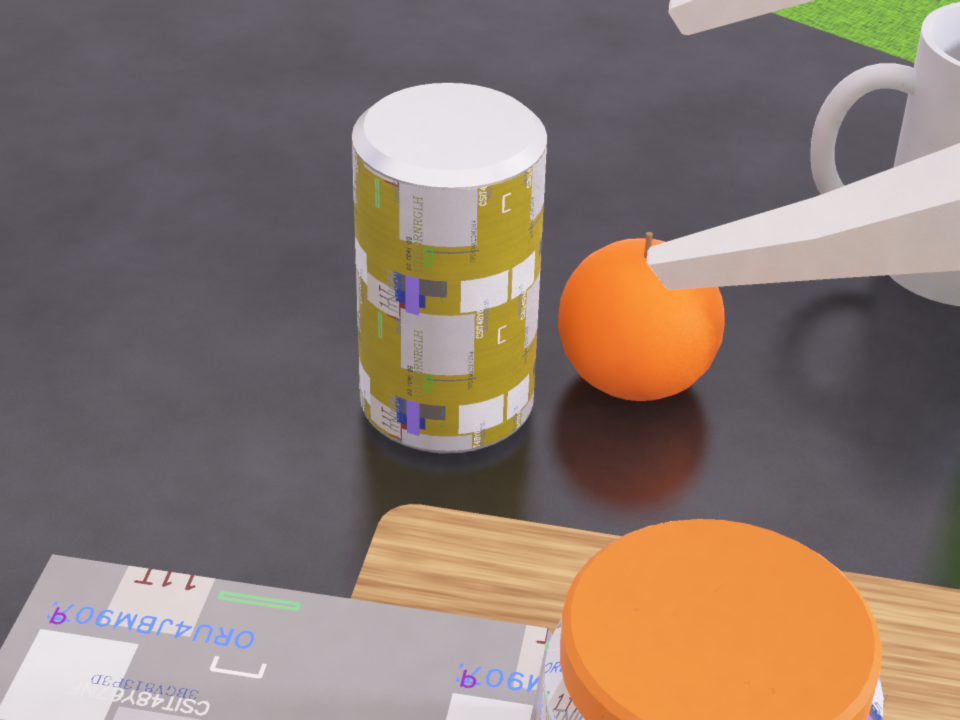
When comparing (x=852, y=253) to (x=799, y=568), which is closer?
(x=852, y=253)

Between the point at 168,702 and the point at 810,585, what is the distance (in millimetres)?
194

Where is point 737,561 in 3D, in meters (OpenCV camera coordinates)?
(0.065, 0.051, 0.422)

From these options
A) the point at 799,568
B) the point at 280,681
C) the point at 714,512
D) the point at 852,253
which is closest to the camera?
the point at 852,253

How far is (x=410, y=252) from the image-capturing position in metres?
0.557

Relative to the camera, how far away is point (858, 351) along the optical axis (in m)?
0.668

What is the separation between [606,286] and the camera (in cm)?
60.9

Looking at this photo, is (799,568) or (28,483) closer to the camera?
(799,568)

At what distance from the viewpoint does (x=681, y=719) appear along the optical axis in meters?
0.382

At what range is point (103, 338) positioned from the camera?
665mm

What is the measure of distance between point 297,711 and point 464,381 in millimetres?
147

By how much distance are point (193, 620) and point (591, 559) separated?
15.2cm

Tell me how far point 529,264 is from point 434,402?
0.061 metres

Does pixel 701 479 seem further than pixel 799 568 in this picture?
Yes

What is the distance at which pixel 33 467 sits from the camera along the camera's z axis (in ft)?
1.981

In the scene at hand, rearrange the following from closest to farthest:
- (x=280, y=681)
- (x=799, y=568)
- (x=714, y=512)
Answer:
(x=799, y=568), (x=280, y=681), (x=714, y=512)

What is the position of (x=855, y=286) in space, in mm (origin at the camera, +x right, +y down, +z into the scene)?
(159, -31, 703)

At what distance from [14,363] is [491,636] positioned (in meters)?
0.246

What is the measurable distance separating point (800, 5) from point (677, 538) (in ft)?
7.757

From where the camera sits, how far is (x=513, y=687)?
19.54 inches

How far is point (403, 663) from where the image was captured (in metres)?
0.503

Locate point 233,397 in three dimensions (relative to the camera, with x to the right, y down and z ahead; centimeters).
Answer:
(-9.4, 1.4, 63.7)

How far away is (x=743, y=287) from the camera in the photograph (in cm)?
70.1
